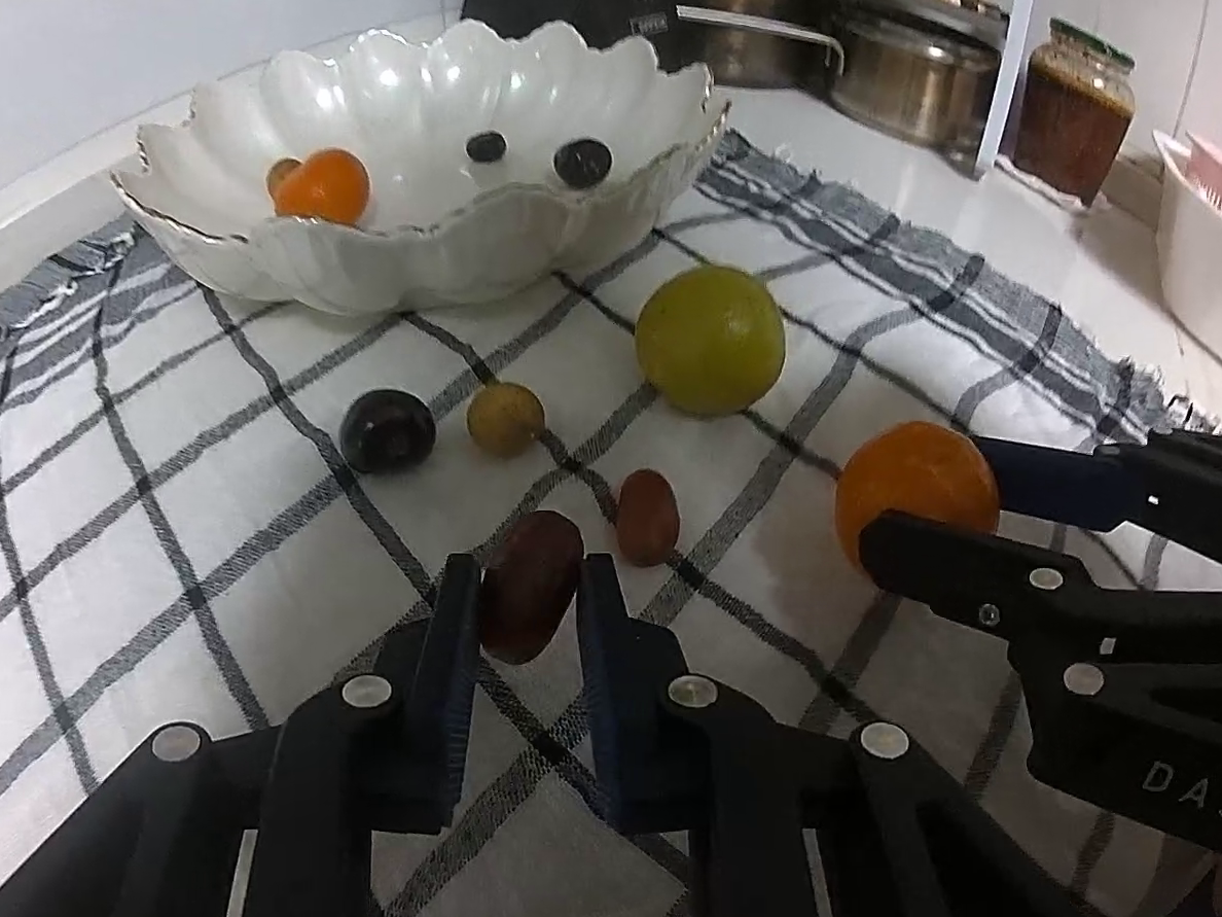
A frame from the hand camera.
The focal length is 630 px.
If the green apple is towed to the right on screen, is it being pulled toward the yellow-brown fruit located at (505, 418)? No
If the green apple should be pushed toward the yellow-brown fruit located at (505, 418), do the fingers go on its left or right side in the camera image? Right
Assuming identical actual sizes, which would cover more pixels: the dark red grape located at (531, 585) or the green apple? The dark red grape
If an ultrasonic sensor beside the lens pinged both, which echo would return first: the green apple or the dark red grape located at (531, 585)? The dark red grape
If a label said the yellow-brown fruit located at (505, 418) is longer than the green apple, would the label be inaccurate? Yes
If the robot kept only the right half of the image, would the part of the checked cloth located at (22, 536) still be visible? No
